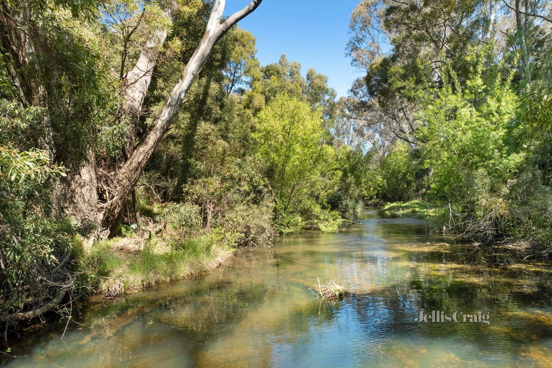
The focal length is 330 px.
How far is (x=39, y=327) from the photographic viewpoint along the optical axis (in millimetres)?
6293

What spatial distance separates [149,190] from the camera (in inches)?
568

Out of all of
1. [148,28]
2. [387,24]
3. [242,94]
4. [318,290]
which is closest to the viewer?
[318,290]

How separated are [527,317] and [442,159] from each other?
10.2 metres

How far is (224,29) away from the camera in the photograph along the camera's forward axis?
1020cm

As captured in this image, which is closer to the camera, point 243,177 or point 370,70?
point 243,177

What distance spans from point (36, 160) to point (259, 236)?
10564 mm

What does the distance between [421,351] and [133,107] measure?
10.5 metres

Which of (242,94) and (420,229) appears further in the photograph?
(242,94)

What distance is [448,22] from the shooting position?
2105 centimetres

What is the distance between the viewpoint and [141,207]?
1398cm

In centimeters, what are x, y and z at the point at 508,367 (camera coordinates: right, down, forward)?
(323, 255, 457)

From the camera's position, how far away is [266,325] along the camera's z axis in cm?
636

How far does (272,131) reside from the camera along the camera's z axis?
17.9 meters

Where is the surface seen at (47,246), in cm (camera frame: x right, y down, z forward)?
(-338, 93, 485)

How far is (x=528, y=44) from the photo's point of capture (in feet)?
56.1

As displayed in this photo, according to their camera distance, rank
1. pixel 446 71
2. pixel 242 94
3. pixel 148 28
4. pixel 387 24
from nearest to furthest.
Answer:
pixel 148 28 < pixel 446 71 < pixel 387 24 < pixel 242 94

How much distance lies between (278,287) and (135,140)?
724cm

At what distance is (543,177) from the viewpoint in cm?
1195

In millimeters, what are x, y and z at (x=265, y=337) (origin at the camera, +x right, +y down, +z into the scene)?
(-181, 2738, 5863)

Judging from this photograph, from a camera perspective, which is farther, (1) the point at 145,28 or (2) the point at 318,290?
(1) the point at 145,28

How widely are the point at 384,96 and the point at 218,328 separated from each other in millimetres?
22721

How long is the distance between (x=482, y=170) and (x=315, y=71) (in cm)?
3680
